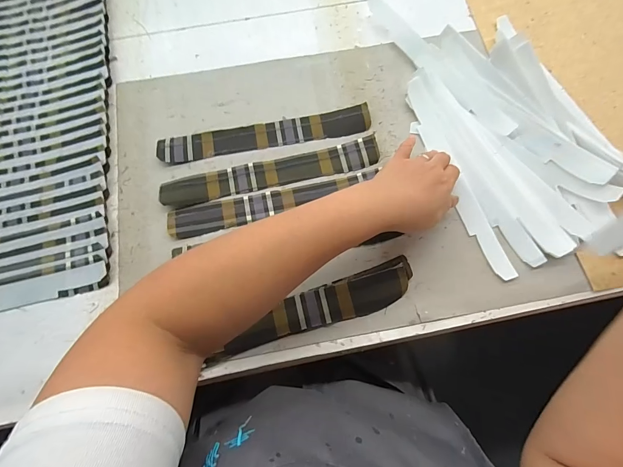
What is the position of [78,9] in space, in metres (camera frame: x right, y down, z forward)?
(-0.312, -0.301, 0.436)

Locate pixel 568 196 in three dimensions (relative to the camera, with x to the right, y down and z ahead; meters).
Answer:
(0.292, -0.042, 0.354)

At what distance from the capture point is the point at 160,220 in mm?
367

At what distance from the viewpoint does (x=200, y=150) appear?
0.393m

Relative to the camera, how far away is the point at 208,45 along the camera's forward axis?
428mm

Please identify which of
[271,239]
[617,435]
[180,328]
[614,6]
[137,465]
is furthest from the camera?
[614,6]

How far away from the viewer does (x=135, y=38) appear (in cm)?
42.8

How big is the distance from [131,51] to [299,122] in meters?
0.244

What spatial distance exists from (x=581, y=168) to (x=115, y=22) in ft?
1.982

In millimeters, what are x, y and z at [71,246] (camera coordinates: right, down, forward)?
(-264, 14, 359)

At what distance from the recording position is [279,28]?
43.4cm

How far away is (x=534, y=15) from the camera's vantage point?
1.404 ft

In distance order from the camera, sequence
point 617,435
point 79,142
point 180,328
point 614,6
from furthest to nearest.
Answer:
point 614,6 → point 79,142 → point 617,435 → point 180,328

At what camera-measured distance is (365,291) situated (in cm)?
33.3

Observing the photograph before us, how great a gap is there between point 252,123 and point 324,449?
349 millimetres

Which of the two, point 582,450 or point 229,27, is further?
point 229,27

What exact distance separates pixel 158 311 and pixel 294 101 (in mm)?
307

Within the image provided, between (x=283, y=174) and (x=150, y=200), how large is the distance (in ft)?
0.510

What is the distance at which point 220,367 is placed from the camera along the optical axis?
1.051 feet

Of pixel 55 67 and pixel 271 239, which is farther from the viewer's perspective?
pixel 55 67

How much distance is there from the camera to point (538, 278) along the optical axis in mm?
336

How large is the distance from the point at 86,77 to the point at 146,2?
137 millimetres

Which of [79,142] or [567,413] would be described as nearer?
[567,413]
